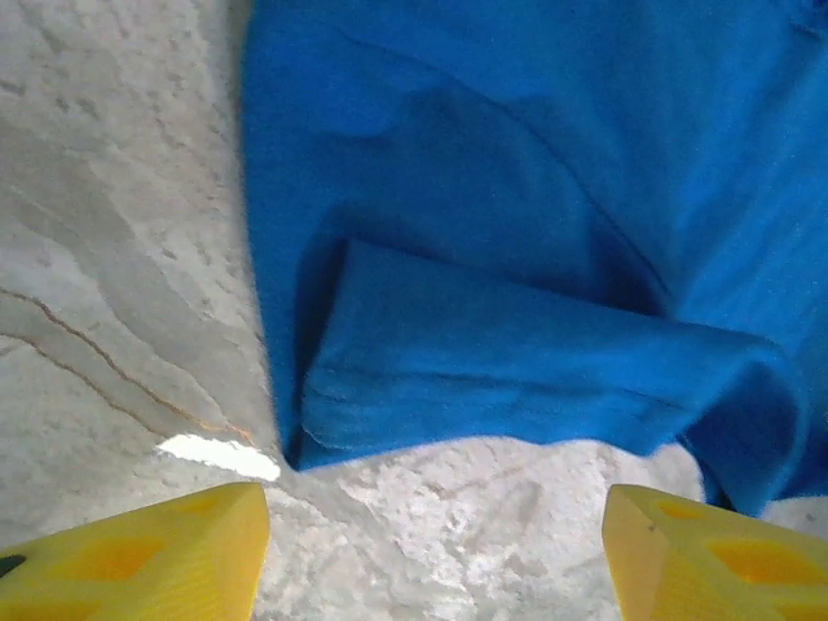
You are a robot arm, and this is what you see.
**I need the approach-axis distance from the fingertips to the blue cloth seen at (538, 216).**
That'd be 0.069 m.

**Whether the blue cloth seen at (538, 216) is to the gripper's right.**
Yes.

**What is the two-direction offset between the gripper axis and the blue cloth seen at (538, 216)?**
Move the gripper 0.031 m right and 0.035 m up.

